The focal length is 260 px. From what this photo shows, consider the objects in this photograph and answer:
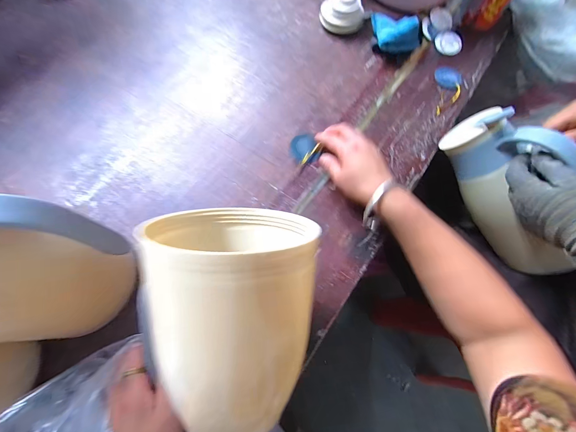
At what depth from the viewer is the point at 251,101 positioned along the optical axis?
46.9 centimetres

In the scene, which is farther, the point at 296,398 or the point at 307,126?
the point at 296,398

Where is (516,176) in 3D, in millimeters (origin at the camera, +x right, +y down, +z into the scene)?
(298, -52, 336)

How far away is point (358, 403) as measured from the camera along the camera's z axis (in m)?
0.902

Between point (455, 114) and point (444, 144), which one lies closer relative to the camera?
point (444, 144)

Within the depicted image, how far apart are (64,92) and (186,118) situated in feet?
0.830

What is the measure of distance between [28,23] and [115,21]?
0.189 meters

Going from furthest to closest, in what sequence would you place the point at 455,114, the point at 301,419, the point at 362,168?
the point at 301,419
the point at 455,114
the point at 362,168

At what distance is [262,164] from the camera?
423 millimetres

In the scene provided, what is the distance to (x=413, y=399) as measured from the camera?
892 millimetres

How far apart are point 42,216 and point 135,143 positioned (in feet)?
0.883

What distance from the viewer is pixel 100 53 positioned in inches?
20.46

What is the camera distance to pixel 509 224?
1.310ft

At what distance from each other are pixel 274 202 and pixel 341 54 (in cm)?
33.6

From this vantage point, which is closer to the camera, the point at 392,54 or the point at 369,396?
the point at 392,54

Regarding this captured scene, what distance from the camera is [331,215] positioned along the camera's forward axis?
394 mm

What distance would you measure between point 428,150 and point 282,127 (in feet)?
0.822

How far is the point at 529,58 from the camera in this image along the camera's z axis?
0.523m

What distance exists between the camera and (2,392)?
1.004 ft

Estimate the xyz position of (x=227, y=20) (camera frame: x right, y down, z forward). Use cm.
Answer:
(-13.0, -42.1, 55.6)

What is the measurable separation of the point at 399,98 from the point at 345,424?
1005mm

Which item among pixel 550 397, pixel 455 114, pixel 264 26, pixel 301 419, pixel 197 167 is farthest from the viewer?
pixel 301 419

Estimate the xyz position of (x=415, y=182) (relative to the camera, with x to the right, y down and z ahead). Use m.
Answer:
(0.203, -0.054, 0.411)
